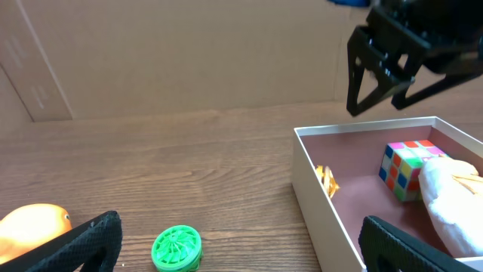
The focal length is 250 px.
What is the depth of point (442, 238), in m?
0.224
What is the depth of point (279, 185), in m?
0.359
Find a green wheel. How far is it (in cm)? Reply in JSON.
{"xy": [176, 252], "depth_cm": 24.9}
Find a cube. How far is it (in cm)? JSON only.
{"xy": [406, 154], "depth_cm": 30.8}
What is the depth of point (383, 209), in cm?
30.7
